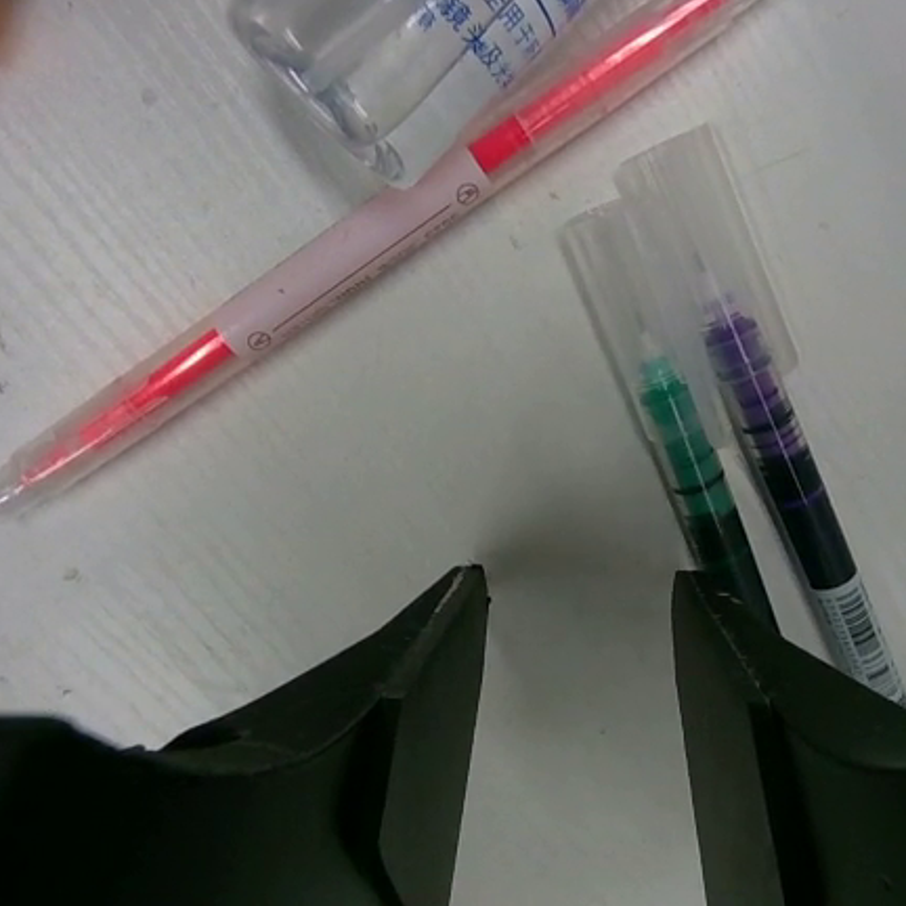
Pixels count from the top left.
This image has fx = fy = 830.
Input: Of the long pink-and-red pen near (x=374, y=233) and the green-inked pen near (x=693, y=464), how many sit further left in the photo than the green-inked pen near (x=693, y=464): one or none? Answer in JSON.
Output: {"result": "one"}
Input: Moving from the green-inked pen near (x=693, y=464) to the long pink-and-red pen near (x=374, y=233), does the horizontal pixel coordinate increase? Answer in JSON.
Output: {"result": "no"}
